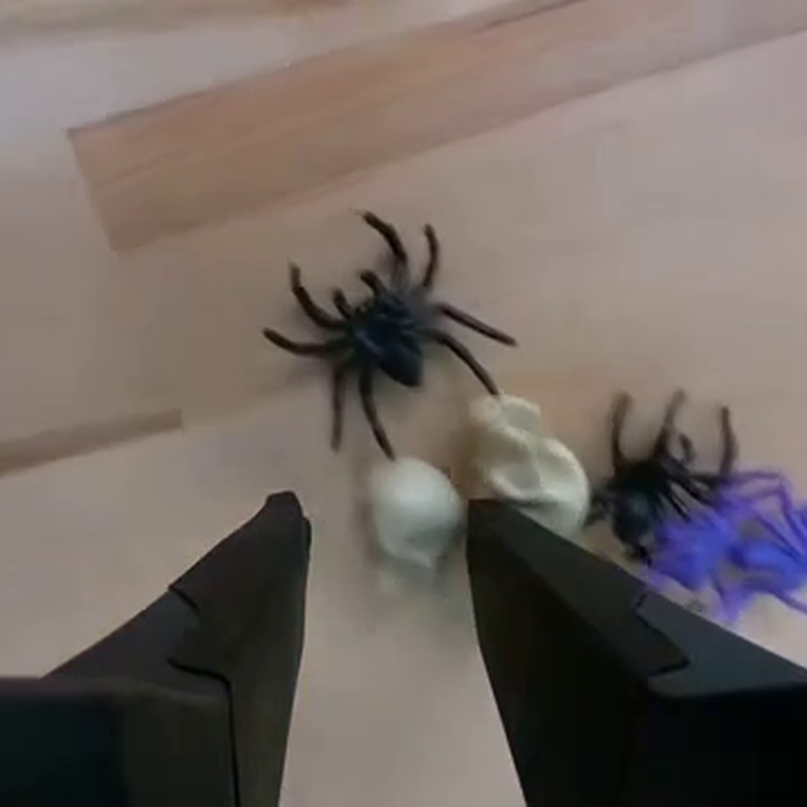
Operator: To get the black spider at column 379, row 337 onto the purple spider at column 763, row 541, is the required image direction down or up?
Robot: down
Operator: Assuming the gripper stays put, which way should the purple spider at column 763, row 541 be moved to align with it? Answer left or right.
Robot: left
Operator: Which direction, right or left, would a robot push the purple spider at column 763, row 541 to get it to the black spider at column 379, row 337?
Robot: left
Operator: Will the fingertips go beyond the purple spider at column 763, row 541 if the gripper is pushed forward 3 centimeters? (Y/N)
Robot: Y
